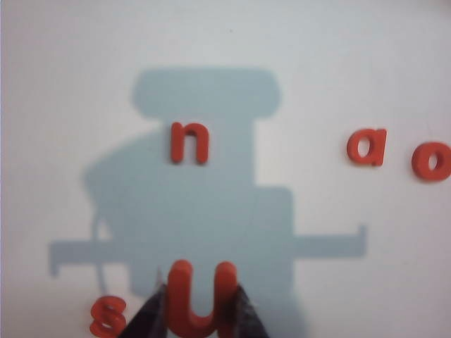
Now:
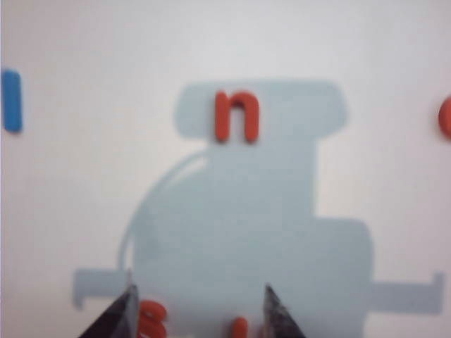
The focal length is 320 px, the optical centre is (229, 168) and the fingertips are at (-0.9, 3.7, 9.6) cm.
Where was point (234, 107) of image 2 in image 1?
[187, 135]
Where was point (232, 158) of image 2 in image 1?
[187, 176]
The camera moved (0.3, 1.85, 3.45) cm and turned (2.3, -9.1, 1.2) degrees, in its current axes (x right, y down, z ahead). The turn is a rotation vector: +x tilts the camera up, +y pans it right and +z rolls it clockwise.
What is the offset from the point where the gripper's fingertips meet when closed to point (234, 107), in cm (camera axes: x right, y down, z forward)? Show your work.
Match in image 1: (187, 135)
Lens distortion: small
Corrected for the turn = (187, 135) rotated by (-2.3, 9.1, -1.2) degrees = (238, 149)
Disparity in y = 149 - 107 = 42 px
Pixels from centre = 149 - 168 = -19 px
Depth = (focal length * move down - pixels from centre * move ahead) / disparity = (320 * 1.85 - (-19) * 3.45) / 42 = (592 - (-65.55)) / 42 = 657.55 / 42 = 15.7 cm
Right of the camera = (x - centre x) * depth / focal length = (234 - 229) * 15.7 / 320 = 0.2 cm
Down from the camera = (y - centre y) * depth / focal length = (107 - 168) * 15.7 / 320 = -3.0 cm
From the fingertips = (right, down, depth) - fingertips = (0.2, -3.0, 15.7) - (-0.9, 3.7, 9.6) = (1.1, -6.7, 6.1) cm
Between the fingers? no
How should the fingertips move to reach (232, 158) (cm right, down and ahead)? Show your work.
Match in image 1: (187, 176)
Lens distortion: small
Corrected for the turn = (187, 176) rotated by (-2.3, 9.1, -1.2) degrees = (238, 189)
Disparity in y = 189 - 158 = 31 px
Pixels from centre = 189 - 168 = 21 px
Depth = (focal length * move down - pixels from centre * move ahead) / disparity = (320 * 1.85 - 21 * 3.45) / 31 = (592 - 72.45) / 31 = 519.55 / 31 = 16.8 cm
Right of the camera = (x - centre x) * depth / focal length = (232 - 229) * 16.8 / 320 = 0.2 cm
Down from the camera = (y - centre y) * depth / focal length = (158 - 168) * 16.8 / 320 = -0.5 cm
From the fingertips = (right, down, depth) - fingertips = (0.2, -0.5, 16.8) - (-0.9, 3.7, 9.6) = (1.1, -4.2, 7.2) cm
Between the fingers? no
